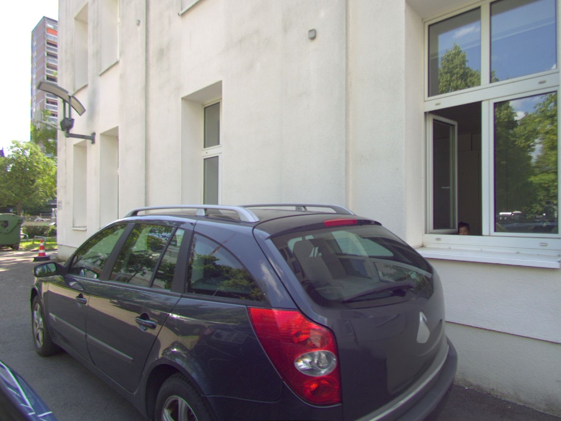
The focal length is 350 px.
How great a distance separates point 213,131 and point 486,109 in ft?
15.1

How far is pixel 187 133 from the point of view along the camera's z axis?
597 centimetres

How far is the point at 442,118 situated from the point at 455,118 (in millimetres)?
278

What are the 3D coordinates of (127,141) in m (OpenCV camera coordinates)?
(-3.08, -1.35, 7.17)

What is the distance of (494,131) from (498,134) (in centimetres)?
4

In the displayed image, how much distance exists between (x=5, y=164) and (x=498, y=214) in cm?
6454

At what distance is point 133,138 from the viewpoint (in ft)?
23.1

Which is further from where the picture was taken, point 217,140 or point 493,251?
point 217,140

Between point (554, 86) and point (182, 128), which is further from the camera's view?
point (182, 128)

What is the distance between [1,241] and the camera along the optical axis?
14180mm

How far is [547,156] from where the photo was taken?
6503mm

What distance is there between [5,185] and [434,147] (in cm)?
6302

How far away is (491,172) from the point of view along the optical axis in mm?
3009

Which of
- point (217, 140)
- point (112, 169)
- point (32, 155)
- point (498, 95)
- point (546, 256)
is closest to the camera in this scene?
point (546, 256)

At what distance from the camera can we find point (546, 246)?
2746 millimetres

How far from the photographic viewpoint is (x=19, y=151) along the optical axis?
53.6m

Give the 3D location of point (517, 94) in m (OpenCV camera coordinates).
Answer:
(2.02, -0.96, 2.91)

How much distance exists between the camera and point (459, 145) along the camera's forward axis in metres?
3.70

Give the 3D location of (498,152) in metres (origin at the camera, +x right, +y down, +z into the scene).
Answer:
(1.90, -0.49, 2.98)

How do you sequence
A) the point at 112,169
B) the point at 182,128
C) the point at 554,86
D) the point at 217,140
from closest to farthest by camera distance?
1. the point at 554,86
2. the point at 182,128
3. the point at 217,140
4. the point at 112,169

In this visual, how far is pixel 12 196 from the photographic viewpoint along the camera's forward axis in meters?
54.2

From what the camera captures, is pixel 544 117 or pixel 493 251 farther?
pixel 544 117

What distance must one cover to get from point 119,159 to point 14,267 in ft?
13.3
